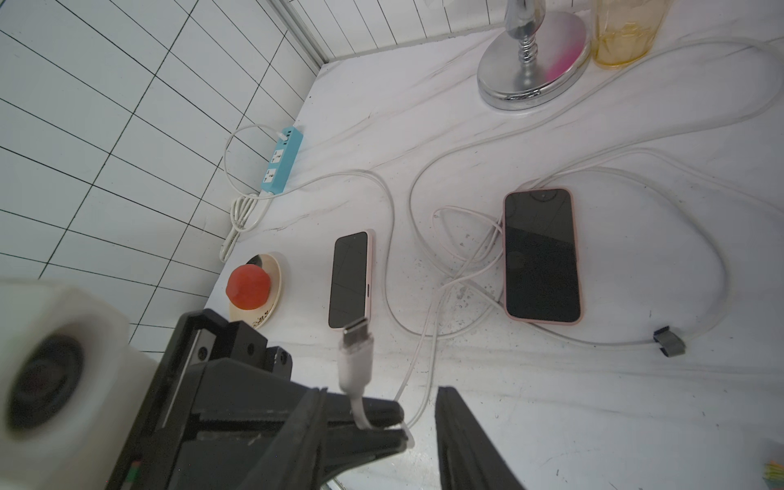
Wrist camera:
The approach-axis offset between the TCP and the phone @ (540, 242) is 0.224 m.
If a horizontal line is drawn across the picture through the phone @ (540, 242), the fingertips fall below it.
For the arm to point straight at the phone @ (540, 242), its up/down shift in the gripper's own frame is 0.051 m down.
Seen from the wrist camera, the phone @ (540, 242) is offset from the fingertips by 0.181 m to the right.
